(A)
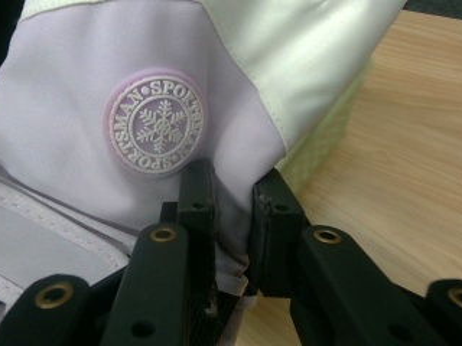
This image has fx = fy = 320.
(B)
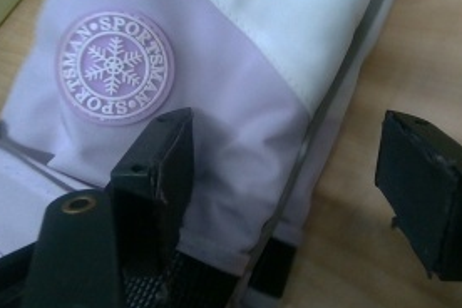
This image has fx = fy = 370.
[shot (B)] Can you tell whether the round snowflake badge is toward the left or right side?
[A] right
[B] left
[B]

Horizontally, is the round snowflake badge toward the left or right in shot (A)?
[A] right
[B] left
[B]

